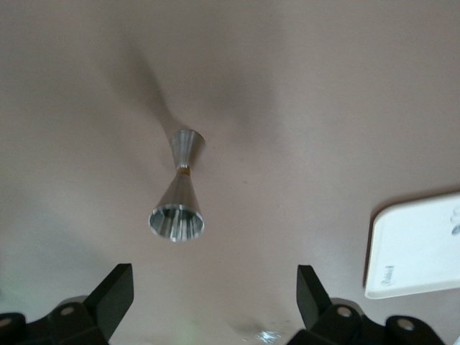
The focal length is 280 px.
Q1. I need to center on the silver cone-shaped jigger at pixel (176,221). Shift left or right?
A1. left

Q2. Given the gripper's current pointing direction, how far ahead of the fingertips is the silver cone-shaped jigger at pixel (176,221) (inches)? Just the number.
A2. 3.4

